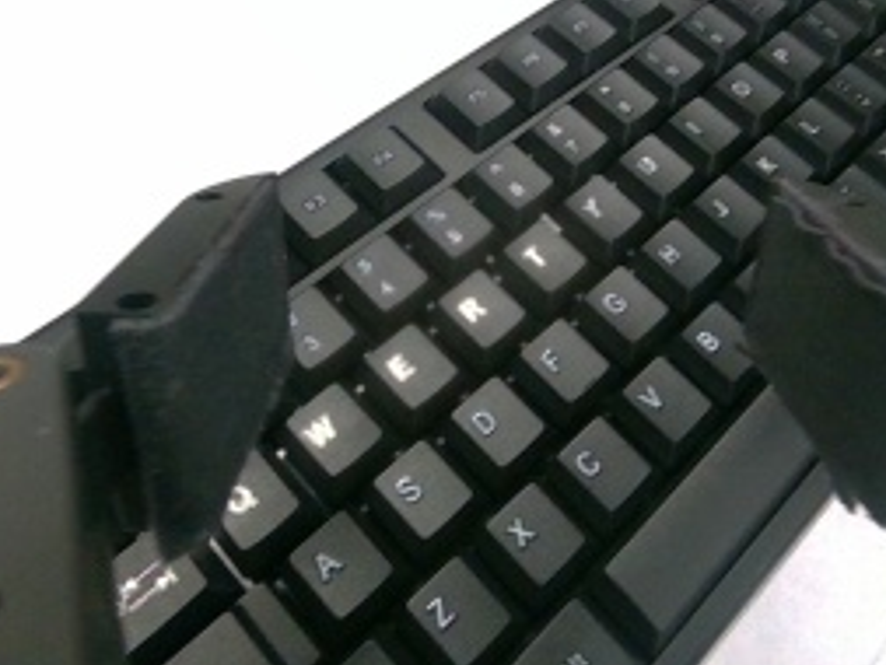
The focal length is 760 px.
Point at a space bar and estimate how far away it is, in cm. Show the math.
Position in the image: (677, 554)
Edges: (673, 491), (741, 551)
Apparent size = sqrt((741 - 673)^2 + (551 - 491)^2) = 91 px
Real size ≈ 1.6 cm
Distance from the camera = focal length * real size / apparent size = 760 * 1.6 / 91 = 13.4 cm
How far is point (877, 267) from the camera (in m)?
0.083
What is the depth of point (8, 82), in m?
0.194
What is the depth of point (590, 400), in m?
0.150
